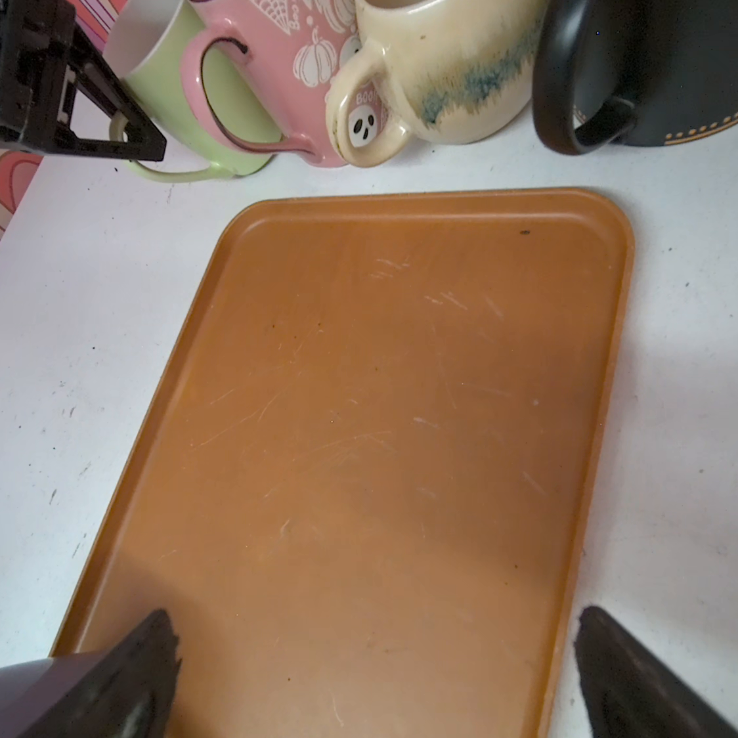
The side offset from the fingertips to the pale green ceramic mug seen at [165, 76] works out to 11.4 cm left.
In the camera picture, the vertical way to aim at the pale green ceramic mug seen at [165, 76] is up.
